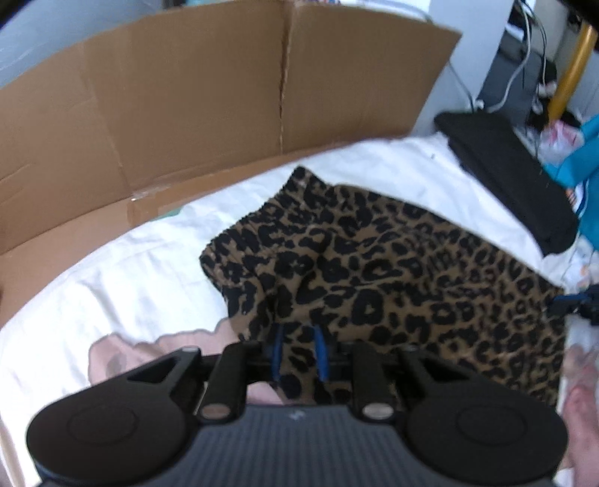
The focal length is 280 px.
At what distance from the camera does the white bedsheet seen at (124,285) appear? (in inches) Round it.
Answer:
9 in
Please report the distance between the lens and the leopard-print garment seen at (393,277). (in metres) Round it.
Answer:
0.22 m
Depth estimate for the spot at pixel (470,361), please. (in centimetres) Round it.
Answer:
21 cm
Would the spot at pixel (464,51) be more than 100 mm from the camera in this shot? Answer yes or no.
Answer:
yes
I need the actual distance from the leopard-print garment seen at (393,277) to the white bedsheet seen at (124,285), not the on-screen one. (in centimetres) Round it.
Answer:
25 cm
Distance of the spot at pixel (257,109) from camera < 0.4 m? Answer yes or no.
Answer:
yes
